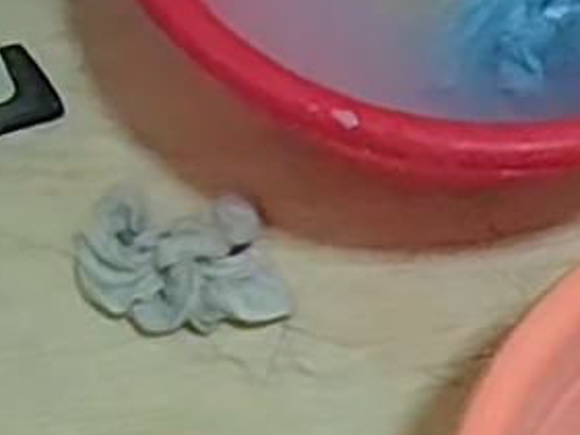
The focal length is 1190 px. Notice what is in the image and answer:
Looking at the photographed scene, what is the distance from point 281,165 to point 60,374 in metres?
0.154

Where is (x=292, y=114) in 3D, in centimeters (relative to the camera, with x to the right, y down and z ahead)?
(0.1, -4.4, 51.4)

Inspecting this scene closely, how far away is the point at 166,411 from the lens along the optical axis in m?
0.586

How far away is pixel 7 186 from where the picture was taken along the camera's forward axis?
63.9cm

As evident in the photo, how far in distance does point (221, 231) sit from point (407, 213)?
0.326 feet

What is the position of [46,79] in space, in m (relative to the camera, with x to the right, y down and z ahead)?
(-0.129, -0.073, 0.645)

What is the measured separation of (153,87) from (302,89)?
15.9 centimetres

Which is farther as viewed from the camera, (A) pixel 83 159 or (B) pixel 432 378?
(A) pixel 83 159

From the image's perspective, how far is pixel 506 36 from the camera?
1.873 feet

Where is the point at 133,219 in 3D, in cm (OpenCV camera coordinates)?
(-7.8, 0.1, 60.3)

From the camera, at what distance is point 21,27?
2.226ft

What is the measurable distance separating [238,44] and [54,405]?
0.659 feet

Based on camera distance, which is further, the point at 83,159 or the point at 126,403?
the point at 83,159

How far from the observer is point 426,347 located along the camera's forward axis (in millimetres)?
591

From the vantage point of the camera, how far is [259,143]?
2.054ft

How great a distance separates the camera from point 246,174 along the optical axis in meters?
0.626

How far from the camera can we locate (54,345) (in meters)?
0.600

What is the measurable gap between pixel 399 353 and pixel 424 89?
0.430 ft

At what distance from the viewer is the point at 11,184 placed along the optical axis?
63.9cm

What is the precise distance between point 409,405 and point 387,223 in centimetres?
9.8
